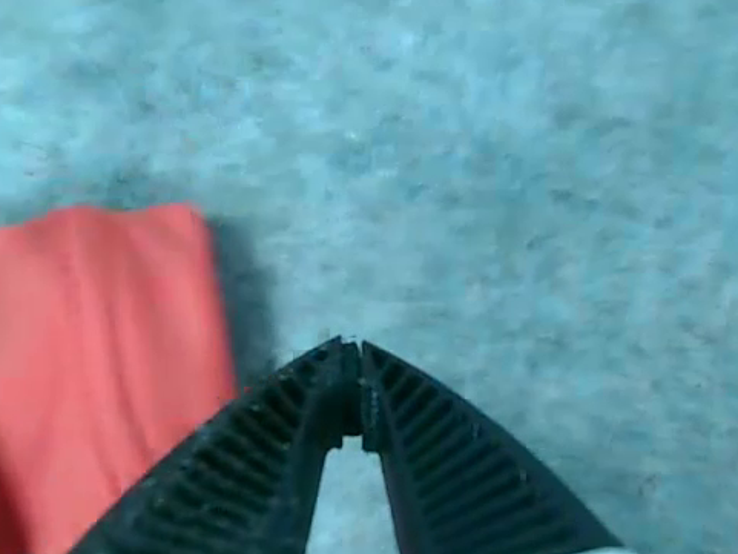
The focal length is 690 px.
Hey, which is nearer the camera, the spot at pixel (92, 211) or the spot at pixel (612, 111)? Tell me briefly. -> It looks like the spot at pixel (92, 211) is nearer.
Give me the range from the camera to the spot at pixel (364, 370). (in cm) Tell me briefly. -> 12.4 cm or so.
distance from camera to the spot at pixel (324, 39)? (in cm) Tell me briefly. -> About 14.9 cm.
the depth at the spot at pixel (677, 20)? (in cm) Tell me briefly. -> Around 15.6 cm.
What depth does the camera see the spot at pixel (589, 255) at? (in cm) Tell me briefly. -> Roughly 15.8 cm from the viewpoint.
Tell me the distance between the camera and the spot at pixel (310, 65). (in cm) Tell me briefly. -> 15.0 cm.
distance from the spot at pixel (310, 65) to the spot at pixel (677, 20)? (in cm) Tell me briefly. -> It comes to 8.4 cm.
